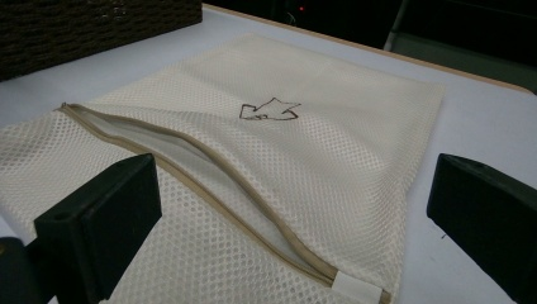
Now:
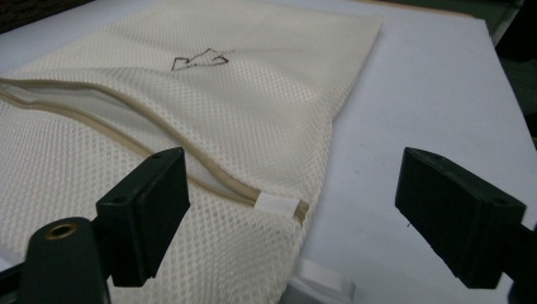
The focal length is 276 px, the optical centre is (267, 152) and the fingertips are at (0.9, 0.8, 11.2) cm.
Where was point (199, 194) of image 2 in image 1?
[275, 264]
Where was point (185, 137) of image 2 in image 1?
[265, 200]
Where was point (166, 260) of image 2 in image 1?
out of view
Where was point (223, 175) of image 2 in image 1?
[300, 246]
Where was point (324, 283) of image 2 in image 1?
out of view
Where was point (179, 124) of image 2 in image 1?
[260, 186]
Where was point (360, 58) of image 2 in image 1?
[426, 128]
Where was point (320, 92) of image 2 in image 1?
[390, 162]
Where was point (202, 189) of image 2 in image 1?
[278, 258]
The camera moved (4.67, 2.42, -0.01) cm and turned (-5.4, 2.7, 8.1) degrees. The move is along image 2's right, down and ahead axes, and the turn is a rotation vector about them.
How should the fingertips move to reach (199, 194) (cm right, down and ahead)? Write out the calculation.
Match in image 1: (275, 264)
Lens distortion: small
Without the rotation = (275, 264) rotated by (5.4, -2.7, -8.1) degrees = (275, 233)
Disparity in x = 275 - 199 = 76 px
Pixels from centre = 275 - 267 = 8 px
Depth = (focal length * move right - pixels from centre * move ahead) / disparity = (276 * 4.67 - 8 * (-0.01)) / 76 = (1288.92 - (-0.08)) / 76 = 1289 / 76 = 17.0 cm
Right of the camera = (x - centre x) * depth / focal length = (199 - 267) * 17.0 / 276 = -4.2 cm
Down from the camera = (y - centre y) * depth / focal length = (194 - 152) * 17.0 / 276 = 2.6 cm
Offset = (right, down, depth) - fingertips = (-4.2, 2.6, 17.0) - (0.9, 0.8, 11.2) = (-5.1, 1.8, 5.8) cm
Would closing now pinch that exact spot? no
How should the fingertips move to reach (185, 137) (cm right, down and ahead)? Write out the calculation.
Match in image 1: (265, 200)
Lens distortion: small
Without the rotation = (265, 200) rotated by (5.4, -2.7, -8.1) degrees = (257, 174)
Disparity in x = 257 - 185 = 72 px
Pixels from centre = 257 - 267 = -10 px
Depth = (focal length * move right - pixels from centre * move ahead) / disparity = (276 * 4.67 - (-10) * (-0.01)) / 72 = (1288.92 - 0.1) / 72 = 1288.82 / 72 = 17.9 cm
Right of the camera = (x - centre x) * depth / focal length = (185 - 267) * 17.9 / 276 = -5.3 cm
Down from the camera = (y - centre y) * depth / focal length = (137 - 152) * 17.9 / 276 = -1.0 cm
Offset = (right, down, depth) - fingertips = (-5.3, -1.0, 17.9) - (0.9, 0.8, 11.2) = (-6.2, -1.8, 6.7) cm
Would closing now pinch that exact spot? no
